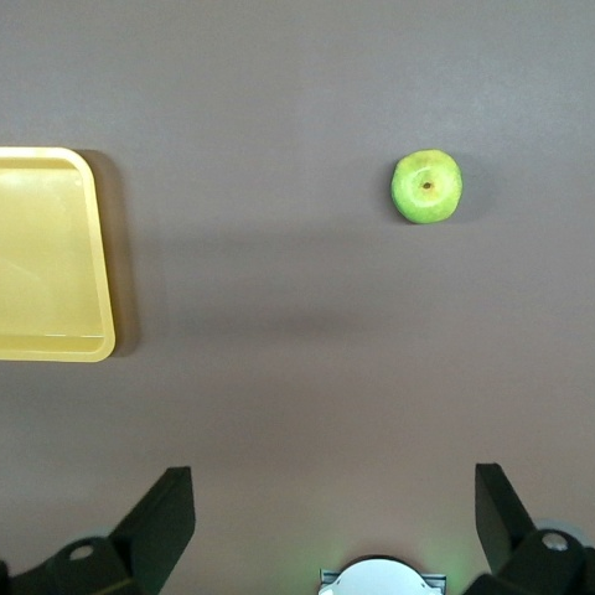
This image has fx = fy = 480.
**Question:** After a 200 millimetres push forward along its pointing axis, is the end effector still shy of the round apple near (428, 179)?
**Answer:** yes

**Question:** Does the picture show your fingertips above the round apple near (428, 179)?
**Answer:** no

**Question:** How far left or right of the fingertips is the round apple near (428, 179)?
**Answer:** right by 77 millimetres

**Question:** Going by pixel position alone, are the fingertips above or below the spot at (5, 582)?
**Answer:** above

